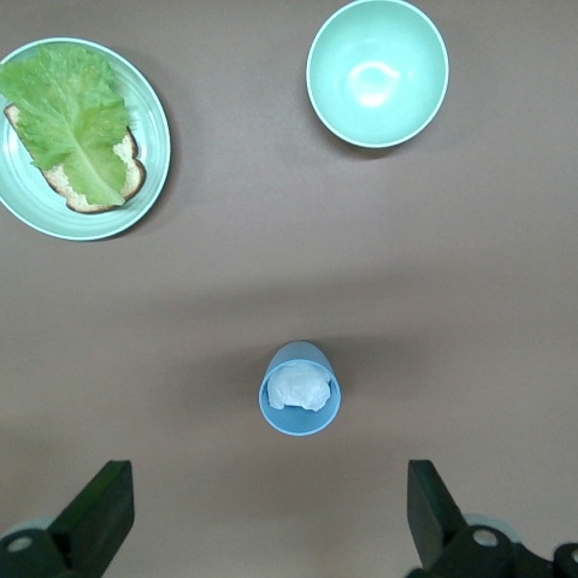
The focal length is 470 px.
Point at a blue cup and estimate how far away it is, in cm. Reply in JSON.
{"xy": [293, 420], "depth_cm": 47.7}
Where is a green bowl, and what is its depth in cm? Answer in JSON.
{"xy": [376, 71], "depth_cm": 47.6}
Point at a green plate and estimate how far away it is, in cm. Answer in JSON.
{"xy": [17, 183], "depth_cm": 49.0}
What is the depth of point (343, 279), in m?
0.53
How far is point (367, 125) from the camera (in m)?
0.48
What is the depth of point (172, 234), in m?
0.52
